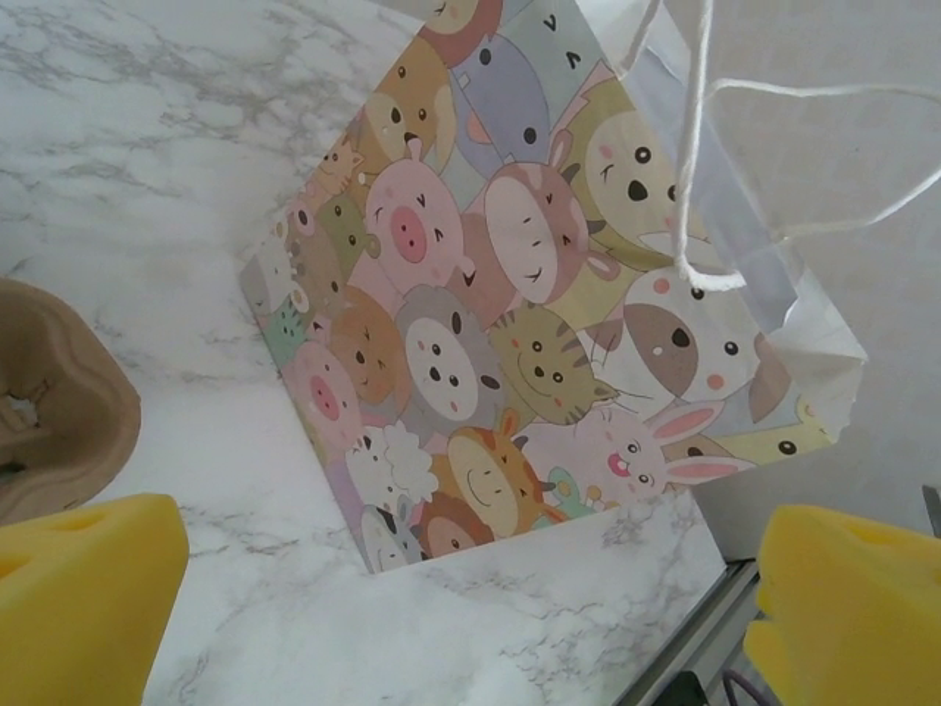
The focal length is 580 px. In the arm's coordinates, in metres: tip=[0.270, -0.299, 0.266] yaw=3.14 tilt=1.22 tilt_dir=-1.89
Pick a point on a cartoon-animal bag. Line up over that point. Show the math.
Cartoon-animal bag: pixel (505, 368)
Spot straight below the gripper: (116, 647)
Error right in the image ≈ 0.082 m
Error up in the image ≈ 0.101 m
Image right, in the arm's axes = (cos(yaw), sin(yaw)) = (cos(3.14), sin(3.14)) = (-1.000, 0.002)
Image up, in the arm's axes = (-sin(yaw), cos(yaw)) = (-0.002, -1.000)
Move = error right × image right + error up × image up = 0.082 × (-1.000, 0.002) + 0.101 × (-0.002, -1.000) = (-0.082, -0.101) m
Goal = tip + move = (0.270, -0.299) + (-0.082, -0.101) = (0.188, -0.400) m
Distance to move = √((-0.082)² + (-0.101)²) = 0.130 m
Lined up already (within 0.02 m)? 0.130 ≥ 0.02, so no
